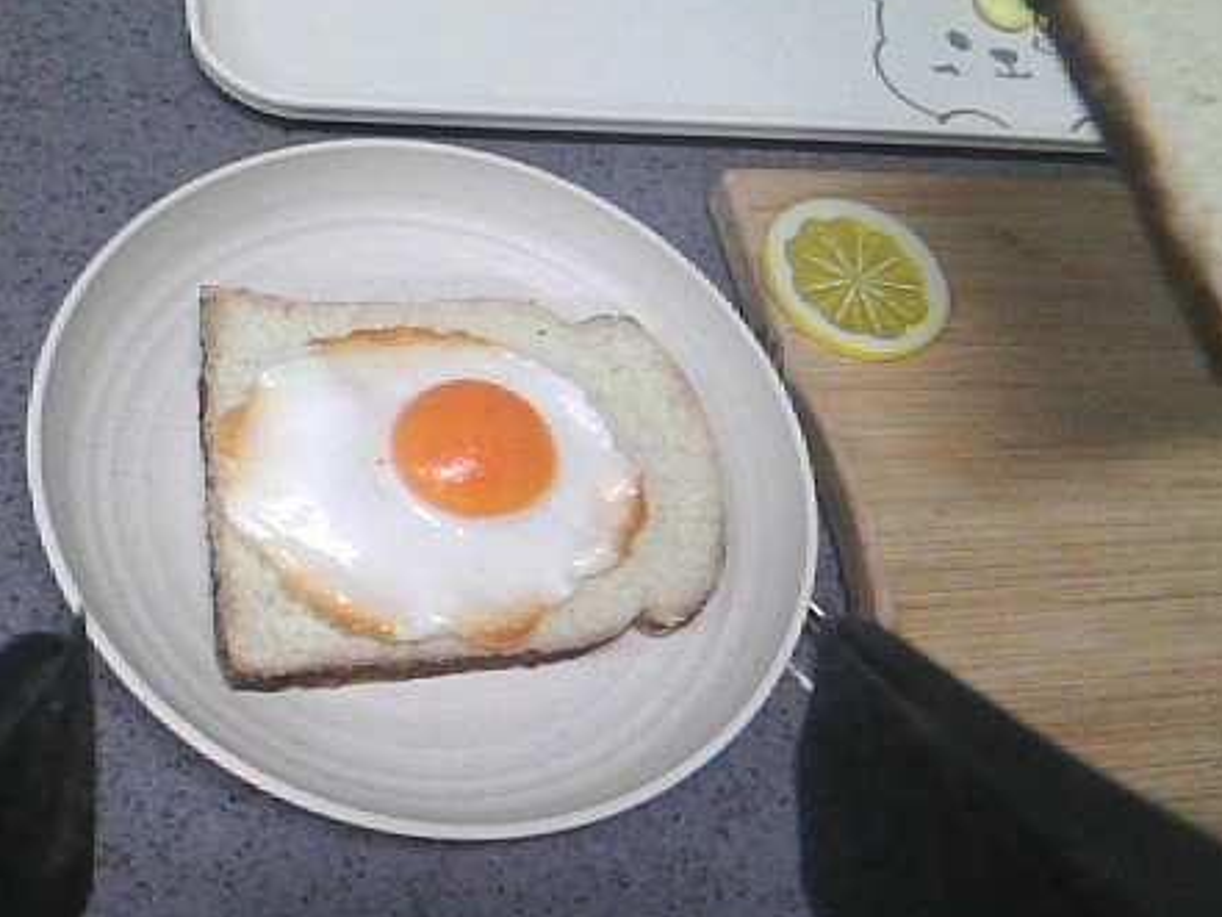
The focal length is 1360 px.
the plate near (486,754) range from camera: 31.7 cm.
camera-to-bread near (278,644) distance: 30.8 cm.
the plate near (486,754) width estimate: 19.6 cm.
